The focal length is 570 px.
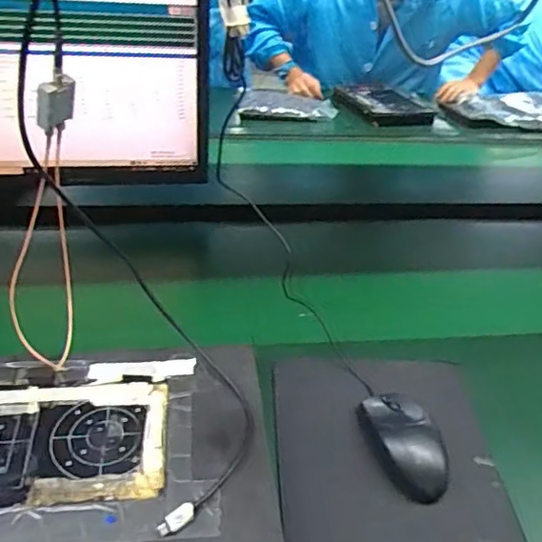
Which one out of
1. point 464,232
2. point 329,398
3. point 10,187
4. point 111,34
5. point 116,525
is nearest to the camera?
point 116,525

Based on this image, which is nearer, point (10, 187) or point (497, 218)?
point (10, 187)

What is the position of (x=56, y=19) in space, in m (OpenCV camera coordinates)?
(-0.249, -0.292, 0.668)

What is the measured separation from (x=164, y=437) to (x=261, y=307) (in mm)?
238

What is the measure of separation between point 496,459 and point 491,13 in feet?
4.08

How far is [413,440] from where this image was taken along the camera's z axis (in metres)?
0.52

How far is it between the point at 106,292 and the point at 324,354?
0.924ft

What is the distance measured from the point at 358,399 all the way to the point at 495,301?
0.29 meters

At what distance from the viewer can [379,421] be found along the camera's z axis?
1.746 ft

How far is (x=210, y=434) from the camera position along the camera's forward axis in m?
0.50

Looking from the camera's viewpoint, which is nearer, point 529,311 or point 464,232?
point 529,311

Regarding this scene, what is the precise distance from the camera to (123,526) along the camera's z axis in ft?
1.42

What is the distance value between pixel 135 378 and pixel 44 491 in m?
0.13

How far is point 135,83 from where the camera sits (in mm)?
736

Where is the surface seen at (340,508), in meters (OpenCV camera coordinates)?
(0.060, 0.205, 0.490)

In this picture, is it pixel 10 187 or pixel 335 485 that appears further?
pixel 10 187

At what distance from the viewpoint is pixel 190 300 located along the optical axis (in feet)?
2.28

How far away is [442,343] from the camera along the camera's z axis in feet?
2.12

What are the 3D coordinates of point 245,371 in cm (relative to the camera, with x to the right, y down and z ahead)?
(-2.6, 10.2, 57.5)

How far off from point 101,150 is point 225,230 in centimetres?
21.1

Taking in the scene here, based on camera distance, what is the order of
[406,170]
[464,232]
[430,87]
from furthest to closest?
[430,87] > [406,170] > [464,232]

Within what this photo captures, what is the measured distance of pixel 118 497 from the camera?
17.73 inches

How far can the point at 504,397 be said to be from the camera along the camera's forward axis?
59.2 cm
